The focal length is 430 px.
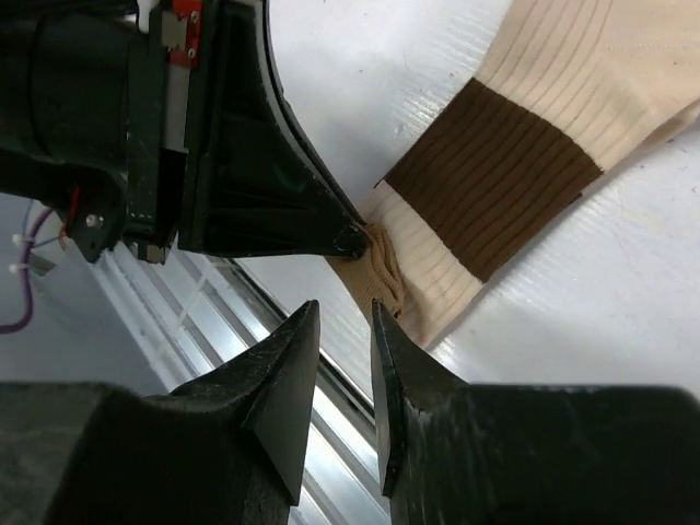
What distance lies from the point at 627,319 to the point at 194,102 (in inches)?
6.98

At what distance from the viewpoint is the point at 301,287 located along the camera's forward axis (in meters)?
0.251

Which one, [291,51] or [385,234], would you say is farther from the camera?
[291,51]

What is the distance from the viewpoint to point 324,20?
0.265 meters

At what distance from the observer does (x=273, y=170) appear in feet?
0.568

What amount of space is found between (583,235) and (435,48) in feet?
0.402

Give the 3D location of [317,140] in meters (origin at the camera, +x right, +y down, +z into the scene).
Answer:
(-0.025, -0.071, 0.256)

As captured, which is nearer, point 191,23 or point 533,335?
point 191,23

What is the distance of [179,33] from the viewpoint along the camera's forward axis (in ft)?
0.399

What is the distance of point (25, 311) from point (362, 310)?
1.199 ft

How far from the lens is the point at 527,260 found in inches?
7.44

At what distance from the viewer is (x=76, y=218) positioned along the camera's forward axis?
367 millimetres

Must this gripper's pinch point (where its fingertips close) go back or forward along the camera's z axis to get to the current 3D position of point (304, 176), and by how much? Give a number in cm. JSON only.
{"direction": "forward", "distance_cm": 2.8}

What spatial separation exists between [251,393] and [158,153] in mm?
101

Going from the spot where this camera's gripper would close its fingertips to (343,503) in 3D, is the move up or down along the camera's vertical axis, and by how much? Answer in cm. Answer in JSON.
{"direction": "down", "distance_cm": 10.6}

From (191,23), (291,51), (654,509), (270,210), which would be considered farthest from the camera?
(291,51)

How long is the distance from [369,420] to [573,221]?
0.136 meters

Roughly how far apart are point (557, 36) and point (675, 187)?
8.5 centimetres

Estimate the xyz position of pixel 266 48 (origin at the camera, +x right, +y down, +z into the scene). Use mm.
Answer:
(-32, -74, 149)

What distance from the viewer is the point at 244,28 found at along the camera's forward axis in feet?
0.440

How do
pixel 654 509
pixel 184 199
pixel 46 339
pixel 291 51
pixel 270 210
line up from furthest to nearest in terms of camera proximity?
pixel 46 339 > pixel 291 51 > pixel 270 210 > pixel 184 199 > pixel 654 509

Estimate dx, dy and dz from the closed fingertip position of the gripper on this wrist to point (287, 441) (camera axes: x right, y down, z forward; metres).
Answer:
(-0.011, 0.022, -0.053)

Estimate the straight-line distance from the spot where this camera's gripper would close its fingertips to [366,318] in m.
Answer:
0.075

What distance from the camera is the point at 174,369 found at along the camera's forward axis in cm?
29.0

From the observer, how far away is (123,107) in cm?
14.2

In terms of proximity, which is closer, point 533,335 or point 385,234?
point 533,335

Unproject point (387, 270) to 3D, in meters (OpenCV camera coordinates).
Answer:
(0.014, 0.005, 0.212)
